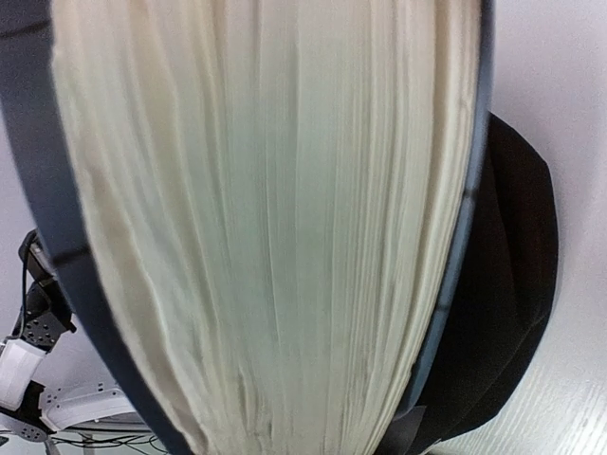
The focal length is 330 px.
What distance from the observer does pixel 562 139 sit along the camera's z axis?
0.154 meters

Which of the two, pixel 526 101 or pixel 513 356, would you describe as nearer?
pixel 513 356

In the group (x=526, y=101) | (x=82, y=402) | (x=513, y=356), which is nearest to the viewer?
(x=513, y=356)

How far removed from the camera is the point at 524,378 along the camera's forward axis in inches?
6.07

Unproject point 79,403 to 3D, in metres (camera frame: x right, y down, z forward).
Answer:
(-0.336, 0.271, 0.378)

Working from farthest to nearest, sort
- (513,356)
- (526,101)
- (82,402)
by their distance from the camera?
(82,402), (526,101), (513,356)

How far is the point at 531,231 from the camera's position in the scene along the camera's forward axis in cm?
14.9

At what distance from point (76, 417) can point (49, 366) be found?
9.55 inches

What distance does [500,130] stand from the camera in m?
0.168

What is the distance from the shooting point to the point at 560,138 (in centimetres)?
15.6

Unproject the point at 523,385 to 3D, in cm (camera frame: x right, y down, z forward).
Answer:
(14.1, 9.8, 15.4)

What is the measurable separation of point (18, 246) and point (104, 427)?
45.5 cm

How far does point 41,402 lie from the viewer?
35.8 centimetres

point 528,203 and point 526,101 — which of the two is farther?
point 526,101

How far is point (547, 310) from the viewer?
0.143m

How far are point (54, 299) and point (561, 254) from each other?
0.472 m

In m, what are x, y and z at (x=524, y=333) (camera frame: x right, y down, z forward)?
(0.126, 0.058, 0.144)

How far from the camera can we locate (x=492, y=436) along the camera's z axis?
159mm

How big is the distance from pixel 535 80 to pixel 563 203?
0.298ft

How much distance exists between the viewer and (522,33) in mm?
177

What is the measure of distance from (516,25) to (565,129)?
10.0 cm

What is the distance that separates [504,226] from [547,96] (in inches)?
4.04
